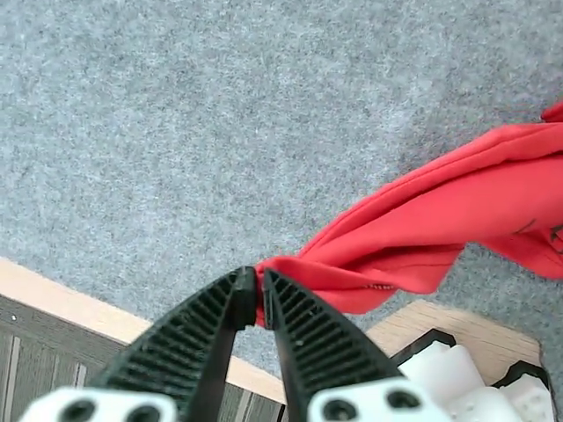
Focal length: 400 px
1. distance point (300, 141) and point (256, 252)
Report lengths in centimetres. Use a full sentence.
Point (300, 141) and point (256, 252) sit about 7.8 centimeters from each other.
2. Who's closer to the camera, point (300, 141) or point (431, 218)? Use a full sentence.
Weighing point (300, 141) against point (431, 218) for camera distance, the nearer is point (431, 218).
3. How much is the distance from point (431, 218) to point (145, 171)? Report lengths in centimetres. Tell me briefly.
Straight-line distance, point (431, 218) to point (145, 171): 18.3 centimeters.
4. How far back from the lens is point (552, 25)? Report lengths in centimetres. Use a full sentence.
From the lens, point (552, 25) is about 20.7 centimeters away.
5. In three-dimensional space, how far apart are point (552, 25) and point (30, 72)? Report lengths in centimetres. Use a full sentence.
The distance of point (552, 25) from point (30, 72) is about 32.1 centimeters.
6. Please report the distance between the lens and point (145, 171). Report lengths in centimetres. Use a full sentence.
From where the picture was taken, point (145, 171) is about 27.1 centimeters away.
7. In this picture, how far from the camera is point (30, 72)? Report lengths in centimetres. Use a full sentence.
Point (30, 72) is at a depth of 27.7 centimeters.
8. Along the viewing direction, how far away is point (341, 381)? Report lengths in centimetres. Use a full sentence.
Point (341, 381) has a depth from the camera of 8.0 centimeters.
